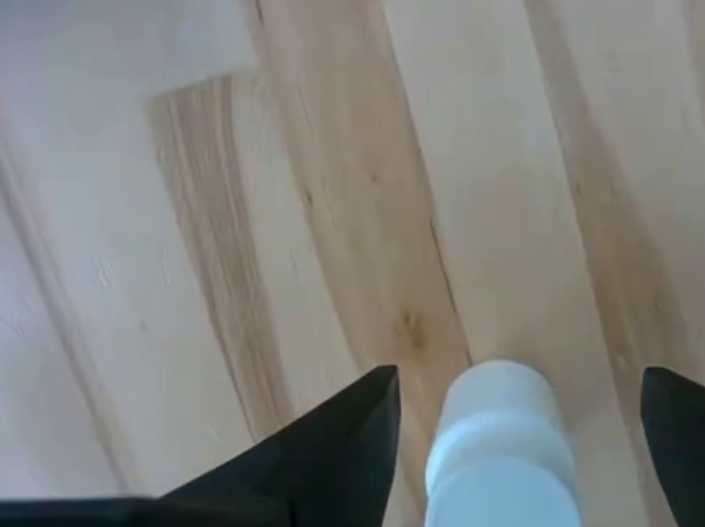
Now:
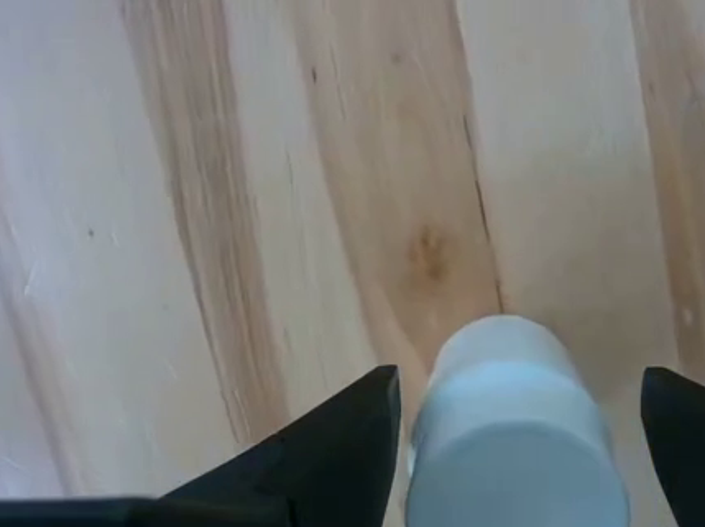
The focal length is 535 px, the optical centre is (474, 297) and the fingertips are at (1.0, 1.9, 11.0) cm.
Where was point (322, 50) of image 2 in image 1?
[315, 178]
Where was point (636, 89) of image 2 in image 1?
[567, 195]
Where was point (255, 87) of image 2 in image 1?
[263, 208]
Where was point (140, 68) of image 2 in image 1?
[173, 198]
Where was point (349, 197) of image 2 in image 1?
[343, 289]
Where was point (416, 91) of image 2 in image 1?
[391, 203]
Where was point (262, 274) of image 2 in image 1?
[279, 356]
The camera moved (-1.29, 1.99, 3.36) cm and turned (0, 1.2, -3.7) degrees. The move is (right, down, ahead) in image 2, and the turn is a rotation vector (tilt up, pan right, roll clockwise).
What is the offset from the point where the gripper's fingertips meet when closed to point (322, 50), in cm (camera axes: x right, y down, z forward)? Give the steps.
Match in image 1: (315, 178)
Lens distortion: small
With the camera's turn undone = (315, 178) rotated by (0, -1.2, 3.7) degrees = (311, 167)
Parallax in y = 167 - 50 = 117 px
Pixels from centre = 167 - 297 = -130 px
Depth = (focal length * move down - pixels from centre * move ahead) / parallax = (535 * 1.99 - (-130) * 3.36) / 117 = (1064.65 - (-436.8)) / 117 = 1501.45 / 117 = 12.8 cm
Right of the camera = (x - centre x) * depth / focal length = (322 - 474) * 12.8 / 535 = -3.6 cm
Down from the camera = (y - centre y) * depth / focal length = (50 - 297) * 12.8 / 535 = -5.9 cm
From the fingertips = (right, down, depth) - fingertips = (-3.6, -5.9, 12.8) - (1.0, 1.9, 11.0) = (-4.6, -7.8, 1.8) cm
Between the fingers? no
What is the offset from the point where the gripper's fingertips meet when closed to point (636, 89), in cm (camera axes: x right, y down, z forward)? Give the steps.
Match in image 1: (567, 195)
Lens distortion: small
With the camera's turn undone = (567, 195) rotated by (0, -1.2, 3.7) degrees = (562, 201)
Parallax in y = 201 - 89 = 112 px
Pixels from centre = 201 - 297 = -96 px
Depth = (focal length * move down - pixels from centre * move ahead) / parallax = (535 * 1.99 - (-96) * 3.36) / 112 = (1064.65 - (-322.56)) / 112 = 1387.21 / 112 = 12.4 cm
Right of the camera = (x - centre x) * depth / focal length = (636 - 474) * 12.4 / 535 = 3.8 cm
Down from the camera = (y - centre y) * depth / focal length = (89 - 297) * 12.4 / 535 = -4.8 cm
From the fingertips = (right, down, depth) - fingertips = (3.8, -4.8, 12.4) - (1.0, 1.9, 11.0) = (2.8, -6.7, 1.4) cm
Between the fingers? no
